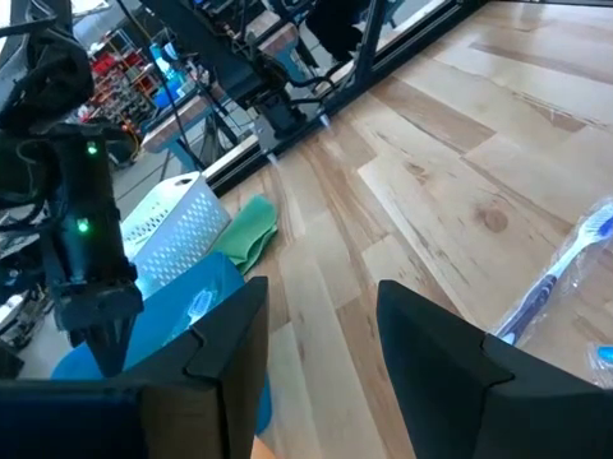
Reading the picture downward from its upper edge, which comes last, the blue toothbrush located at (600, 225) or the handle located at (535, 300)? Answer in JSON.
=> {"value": "the handle"}
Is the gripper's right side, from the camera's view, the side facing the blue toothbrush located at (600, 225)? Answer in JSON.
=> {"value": "yes"}
